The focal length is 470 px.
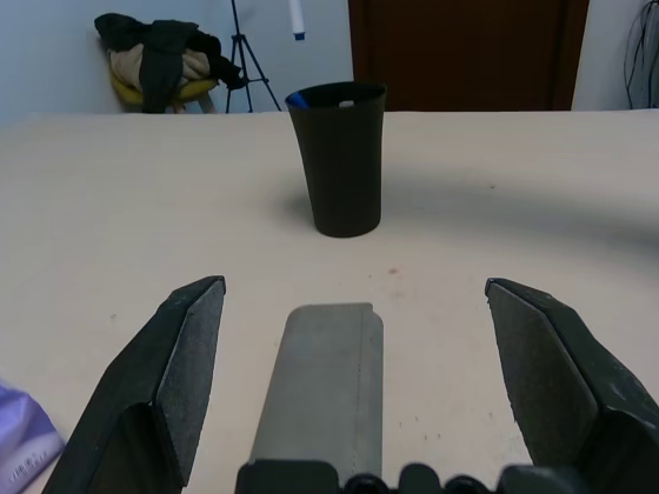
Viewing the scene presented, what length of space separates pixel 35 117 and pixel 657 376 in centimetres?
116.2

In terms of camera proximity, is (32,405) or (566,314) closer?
(566,314)

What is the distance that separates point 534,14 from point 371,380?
200.6cm

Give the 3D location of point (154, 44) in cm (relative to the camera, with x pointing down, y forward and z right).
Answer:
(-65.9, 147.3, -56.7)

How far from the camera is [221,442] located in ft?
0.764

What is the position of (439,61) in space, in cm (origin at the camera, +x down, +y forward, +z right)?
(-80.0, 200.9, 47.4)

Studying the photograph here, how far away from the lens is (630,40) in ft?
5.854

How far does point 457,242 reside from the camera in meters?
0.370

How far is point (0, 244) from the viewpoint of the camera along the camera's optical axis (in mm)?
456

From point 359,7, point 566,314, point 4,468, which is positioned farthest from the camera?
point 359,7

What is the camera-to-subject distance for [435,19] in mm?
1920

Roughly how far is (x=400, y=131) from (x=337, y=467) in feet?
1.648

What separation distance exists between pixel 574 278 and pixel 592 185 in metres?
0.154

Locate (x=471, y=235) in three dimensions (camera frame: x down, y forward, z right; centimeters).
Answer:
(-0.9, 37.7, 11.4)

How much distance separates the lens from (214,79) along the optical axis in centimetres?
163.9

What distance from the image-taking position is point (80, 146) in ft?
2.418

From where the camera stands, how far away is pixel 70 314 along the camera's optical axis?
34.0 cm

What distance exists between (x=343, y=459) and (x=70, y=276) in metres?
0.308

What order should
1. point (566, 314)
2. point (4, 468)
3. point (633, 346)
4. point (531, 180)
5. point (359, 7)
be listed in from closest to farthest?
point (566, 314), point (4, 468), point (633, 346), point (531, 180), point (359, 7)

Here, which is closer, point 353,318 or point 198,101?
point 353,318

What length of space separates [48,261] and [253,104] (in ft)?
7.144

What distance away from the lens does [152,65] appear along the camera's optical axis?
146.1cm

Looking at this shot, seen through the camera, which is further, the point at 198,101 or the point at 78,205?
the point at 198,101
